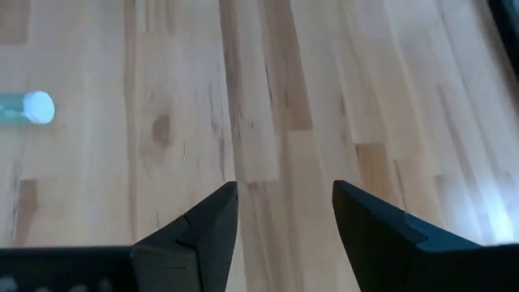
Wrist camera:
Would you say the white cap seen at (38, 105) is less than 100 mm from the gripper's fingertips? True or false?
false
